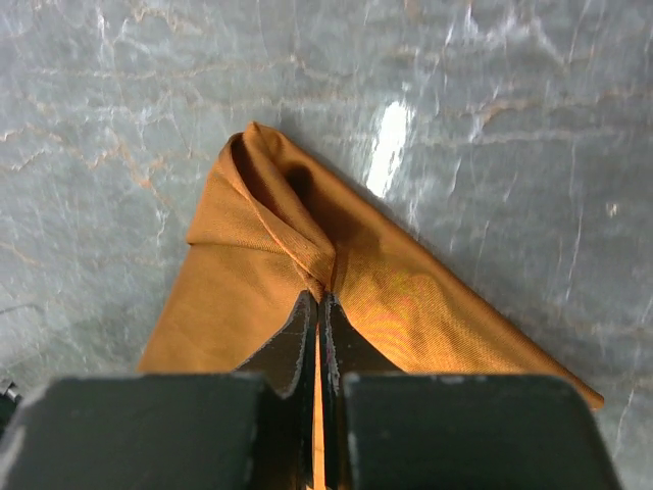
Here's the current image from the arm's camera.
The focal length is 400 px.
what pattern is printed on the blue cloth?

It's orange-brown and plain, not blue.

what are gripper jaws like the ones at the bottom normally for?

They're for grasping and holding objects so the robot can move them.

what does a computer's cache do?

It keeps frequently used data close at hand so it can be accessed faster.

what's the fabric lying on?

It's lying on a grey surface with streaky, vein-like marks.

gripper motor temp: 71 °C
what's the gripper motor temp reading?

The gripper motor is at 71 °C.

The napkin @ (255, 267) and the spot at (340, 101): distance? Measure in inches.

3.3 in.

